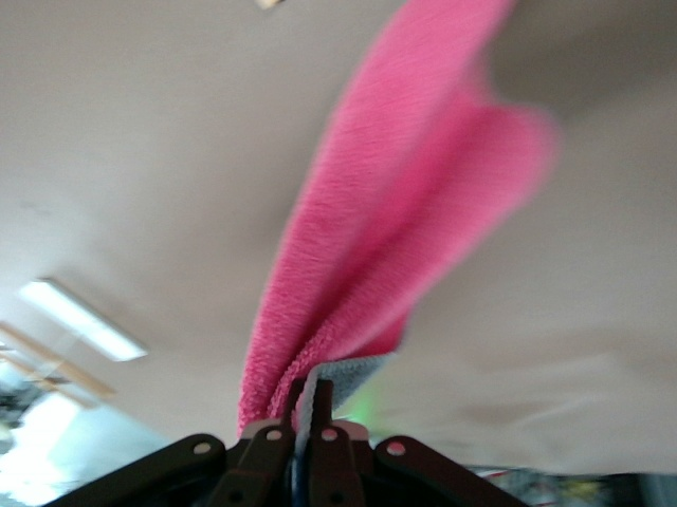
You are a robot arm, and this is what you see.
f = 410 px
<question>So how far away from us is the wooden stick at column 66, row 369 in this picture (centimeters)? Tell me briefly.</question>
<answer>It's about 95.8cm away.</answer>
